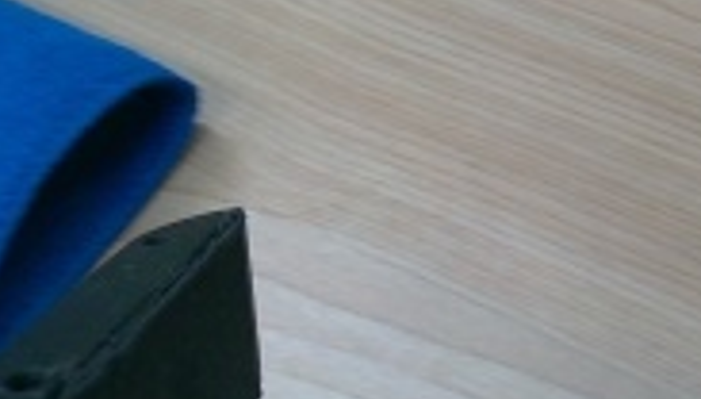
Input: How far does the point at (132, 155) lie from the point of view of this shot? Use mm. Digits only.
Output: 188
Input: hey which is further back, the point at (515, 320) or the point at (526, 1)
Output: point at (526, 1)
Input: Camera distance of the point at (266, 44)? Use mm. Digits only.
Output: 206
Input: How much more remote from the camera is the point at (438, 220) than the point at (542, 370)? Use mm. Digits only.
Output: 22
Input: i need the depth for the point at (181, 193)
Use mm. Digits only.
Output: 187
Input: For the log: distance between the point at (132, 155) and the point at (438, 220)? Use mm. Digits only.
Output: 67
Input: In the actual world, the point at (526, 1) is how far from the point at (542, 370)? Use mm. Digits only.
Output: 93
